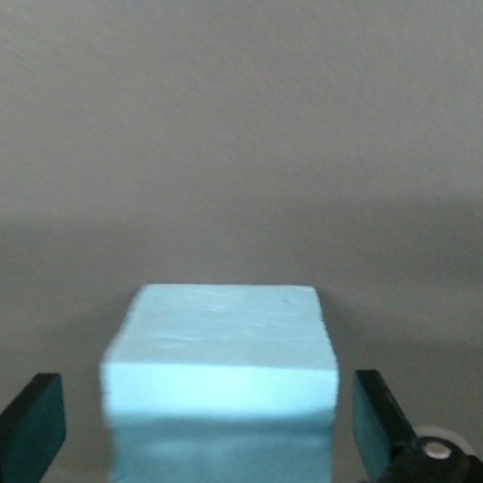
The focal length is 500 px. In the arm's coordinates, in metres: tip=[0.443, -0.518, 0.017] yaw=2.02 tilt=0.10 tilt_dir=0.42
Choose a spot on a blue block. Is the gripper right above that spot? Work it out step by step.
Blue block: pixel (219, 397)
Going straight down, the gripper lands at: (210, 404)
Gap right in the image ≈ 0.005 m
Gap up in the image ≈ 0.018 m
Image right, in the arm's axes = (cos(yaw), sin(yaw)) = (cos(2.02), sin(2.02)) = (-0.434, 0.901)
Image up, in the arm's axes = (-sin(yaw), cos(yaw)) = (-0.901, -0.434)
Move = gap right × image right + gap up × image up = 0.005 × (-0.434, 0.901) + 0.018 × (-0.901, -0.434) = (-0.018, -0.003) m
Goal = tip + move = (0.443, -0.518) + (-0.018, -0.003) = (0.425, -0.521) m
Distance to move = √((-0.018)² + (-0.003)²) = 0.018 m
Lined up (within 0.02 m)? 0.018 < 0.02, so yes
